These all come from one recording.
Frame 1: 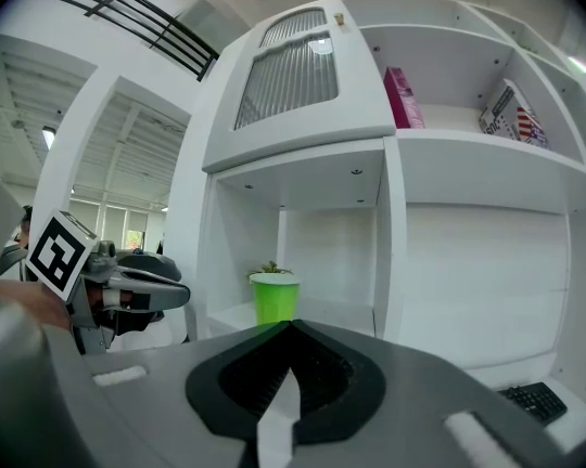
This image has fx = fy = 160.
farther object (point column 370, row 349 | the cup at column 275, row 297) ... The cup at column 275, row 297
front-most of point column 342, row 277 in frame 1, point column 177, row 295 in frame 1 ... Point column 177, row 295 in frame 1
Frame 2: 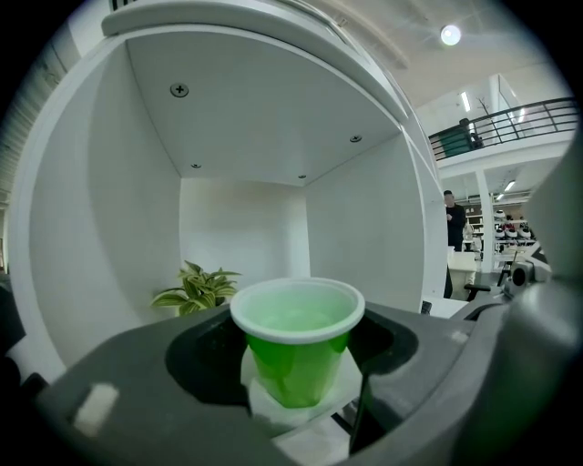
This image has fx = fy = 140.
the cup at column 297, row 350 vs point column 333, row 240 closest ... The cup at column 297, row 350
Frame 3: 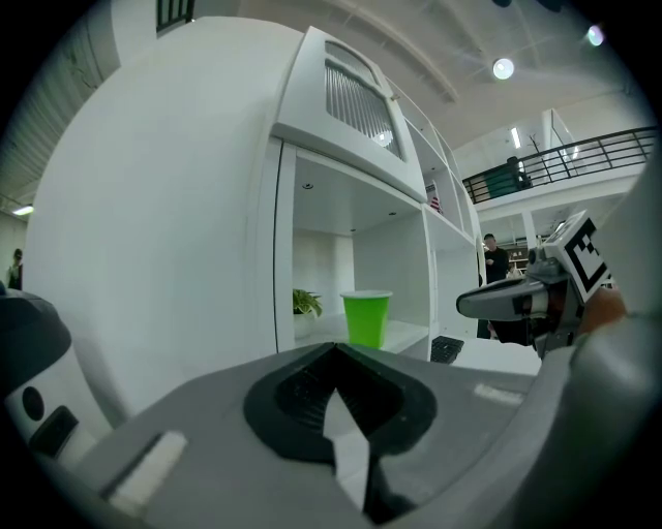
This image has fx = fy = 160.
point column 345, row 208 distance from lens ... 10.6in
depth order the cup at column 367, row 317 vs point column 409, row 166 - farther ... Point column 409, row 166
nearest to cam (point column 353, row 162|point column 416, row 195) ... Point column 353, row 162
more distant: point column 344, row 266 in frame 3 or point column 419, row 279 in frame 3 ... Point column 344, row 266 in frame 3
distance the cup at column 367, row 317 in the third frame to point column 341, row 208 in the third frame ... 7.5in
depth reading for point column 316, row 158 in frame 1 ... 7.5in
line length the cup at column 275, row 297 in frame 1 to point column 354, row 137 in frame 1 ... 8.3in
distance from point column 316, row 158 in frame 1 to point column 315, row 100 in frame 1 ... 3.5in
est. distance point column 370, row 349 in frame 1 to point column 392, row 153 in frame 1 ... 7.0in
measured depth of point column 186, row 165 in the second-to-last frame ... 6.1in
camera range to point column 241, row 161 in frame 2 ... 6.9in
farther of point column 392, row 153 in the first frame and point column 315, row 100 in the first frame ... Point column 315, row 100 in the first frame
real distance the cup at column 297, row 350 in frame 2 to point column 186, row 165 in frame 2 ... 9.4in
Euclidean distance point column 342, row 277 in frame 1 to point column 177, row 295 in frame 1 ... 15.6in
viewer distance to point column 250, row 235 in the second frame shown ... 13.0in
